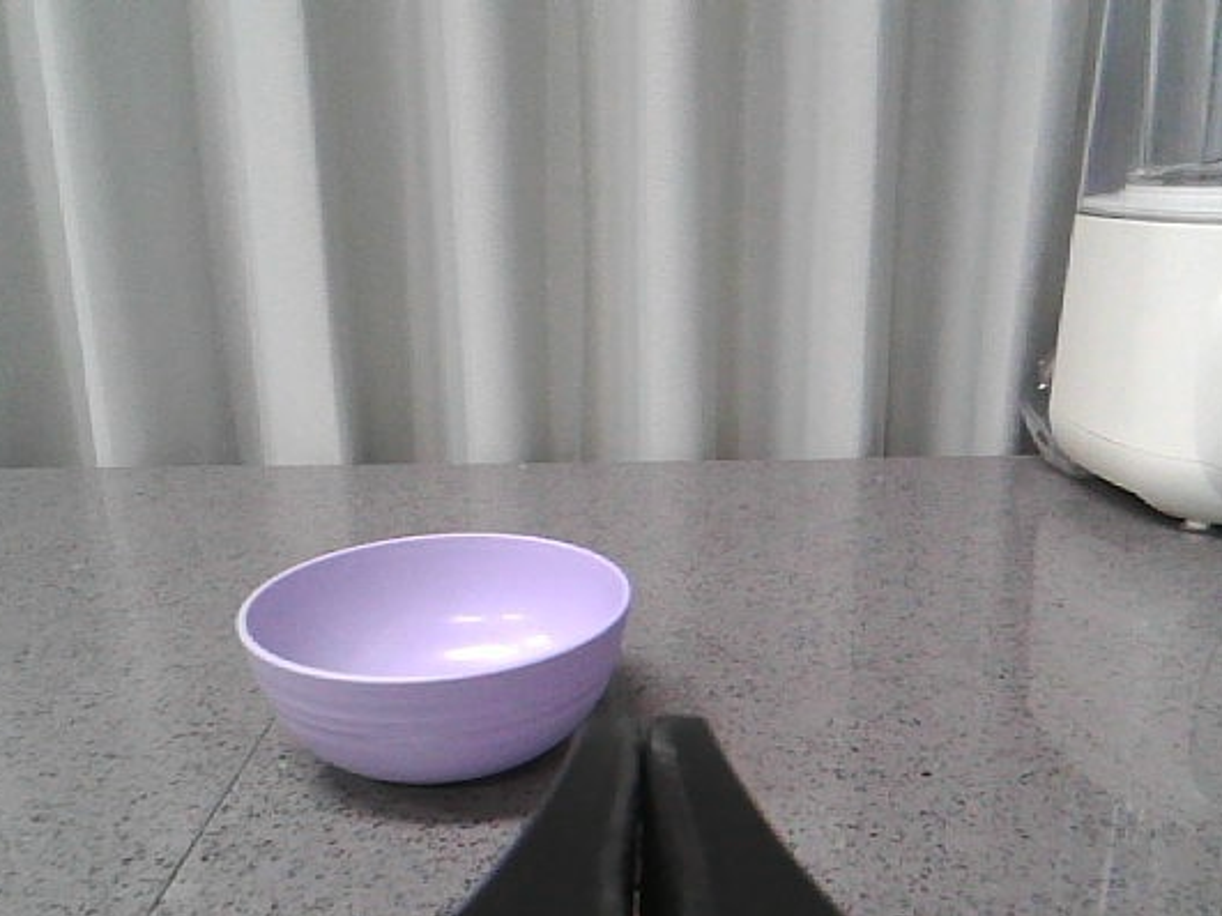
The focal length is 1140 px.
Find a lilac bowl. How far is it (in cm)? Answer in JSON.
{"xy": [440, 657], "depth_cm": 45.2}
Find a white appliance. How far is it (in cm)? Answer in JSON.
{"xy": [1216, 367], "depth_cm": 58.4}
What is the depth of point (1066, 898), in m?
0.332
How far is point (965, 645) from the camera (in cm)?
50.0
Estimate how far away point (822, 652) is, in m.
0.494
